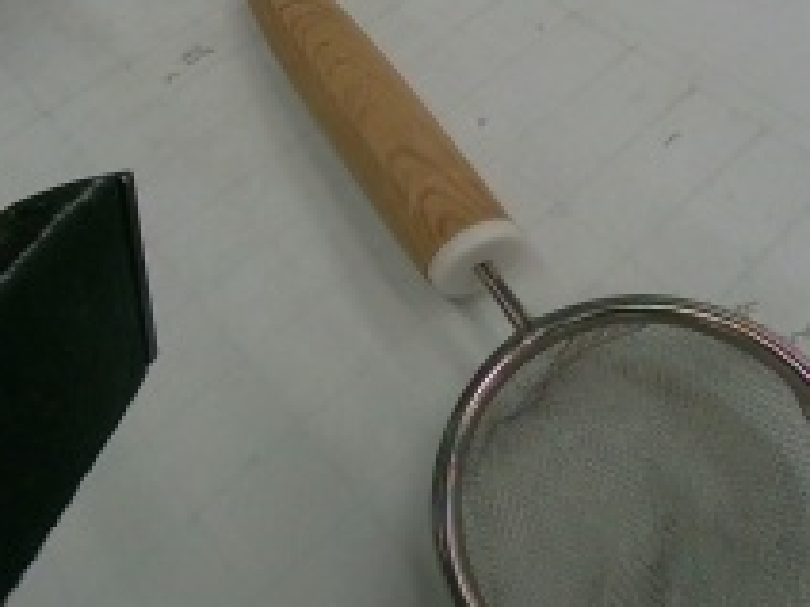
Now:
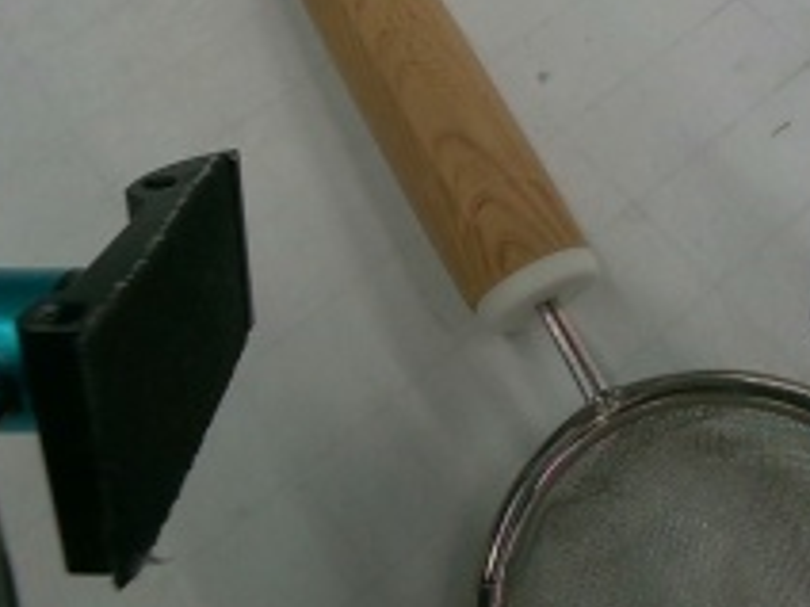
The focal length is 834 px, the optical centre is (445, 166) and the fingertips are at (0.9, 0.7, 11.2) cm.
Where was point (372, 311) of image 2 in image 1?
[353, 302]
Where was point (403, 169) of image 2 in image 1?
[369, 186]
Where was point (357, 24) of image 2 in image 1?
[329, 86]
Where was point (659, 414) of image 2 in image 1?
[574, 336]
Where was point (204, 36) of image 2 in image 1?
[216, 119]
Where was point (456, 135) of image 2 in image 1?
[404, 150]
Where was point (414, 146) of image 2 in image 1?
[375, 165]
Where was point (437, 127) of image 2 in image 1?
[390, 147]
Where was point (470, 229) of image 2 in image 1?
[418, 215]
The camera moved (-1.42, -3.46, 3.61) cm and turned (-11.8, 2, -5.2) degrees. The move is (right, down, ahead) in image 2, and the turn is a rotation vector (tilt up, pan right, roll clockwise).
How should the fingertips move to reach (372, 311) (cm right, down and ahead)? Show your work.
Same point in image 1: (353, 302)
Lens distortion: small
Without the rotation = (353, 302) rotated by (11.8, -2, 5.2) degrees = (320, 119)
Shift in y = 119 - 311 = -192 px
Pixels from centre = 119 - 166 = -47 px
Depth = (focal length · move down - pixels from centre · move ahead) / shift = (834 · (-3.46) - (-47) · 3.61) / (-192) = (-2885.64 - (-169.67)) / (-192) = -2715.97 / (-192) = 14.1 cm
Right of the camera = (x - centre x) · depth / focal length = (372 - 445) · 14.1 / 834 = -1.2 cm
Down from the camera = (y - centre y) · depth / focal length = (311 - 166) · 14.1 / 834 = 2.5 cm
From the fingertips = (right, down, depth) - fingertips = (-1.2, 2.5, 14.1) - (0.9, 0.7, 11.2) = (-2.1, 1.8, 2.9) cm
Between the fingers? no
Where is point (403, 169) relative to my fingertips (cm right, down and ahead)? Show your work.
Same point in image 1: (369, 186)
Lens distortion: small
Without the rotation = (369, 186) rotated by (11.8, -2, 5.2) degrees = (344, 4)
Shift in y = 4 - 169 = -165 px
Pixels from centre = 4 - 166 = -162 px
Depth = (focal length · move down - pixels from centre · move ahead) / shift = (834 · (-3.46) - (-162) · 3.61) / (-165) = (-2885.64 - (-584.82)) / (-165) = -2300.82 / (-165) = 13.9 cm
Right of the camera = (x - centre x) · depth / focal length = (403 - 445) · 13.9 / 834 = -0.7 cm
Down from the camera = (y - centre y) · depth / focal length = (169 - 166) · 13.9 / 834 = 0.1 cm
From the fingertips = (right, down, depth) - fingertips = (-0.7, 0.1, 13.9) - (0.9, 0.7, 11.2) = (-1.6, -0.6, 2.7) cm
Between the fingers? no
